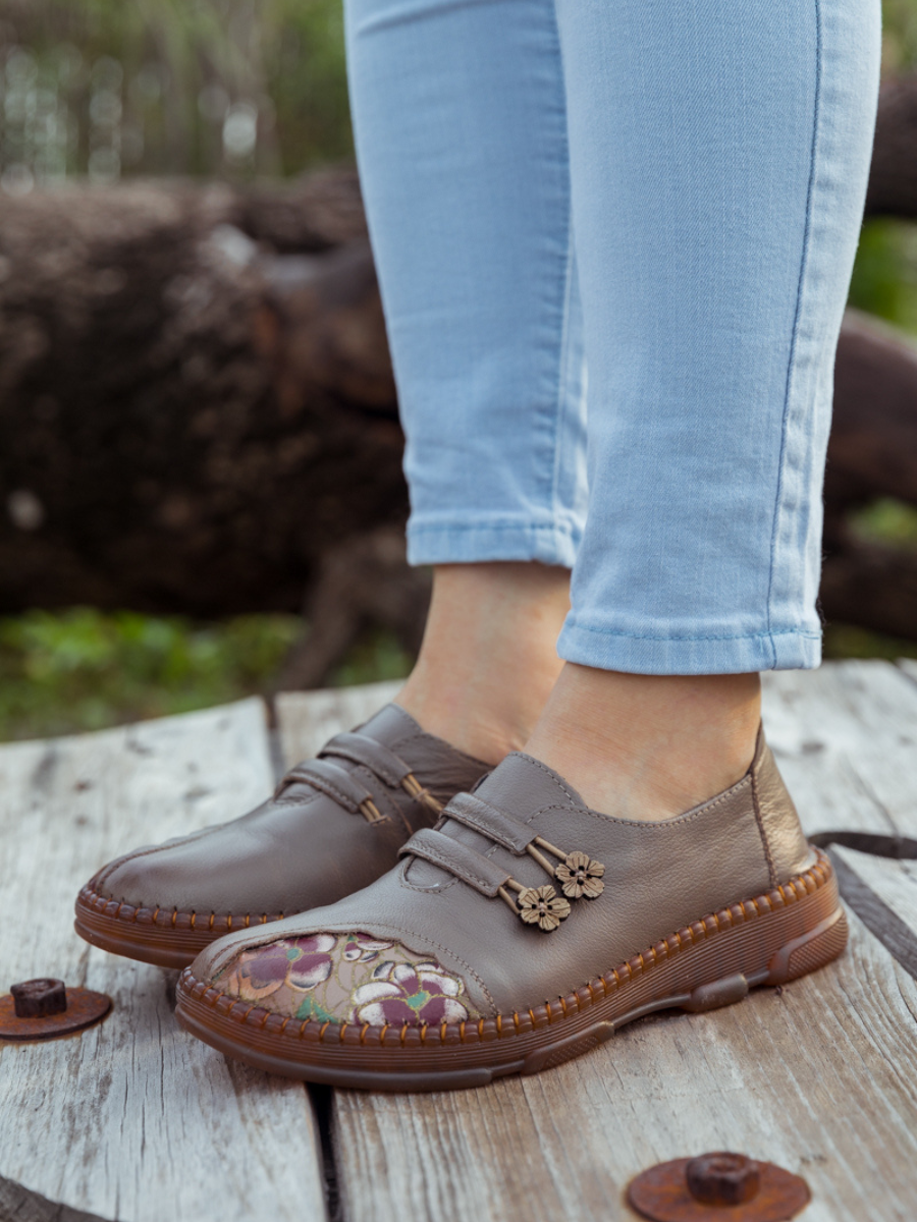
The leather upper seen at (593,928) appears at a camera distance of 64.4 cm.
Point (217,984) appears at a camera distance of 61.9 cm.
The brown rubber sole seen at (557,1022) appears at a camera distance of 63.1 cm.
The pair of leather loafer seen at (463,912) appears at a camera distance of 63.5 cm.
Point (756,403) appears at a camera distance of 62.9 cm.
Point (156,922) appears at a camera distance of 67.5 cm.
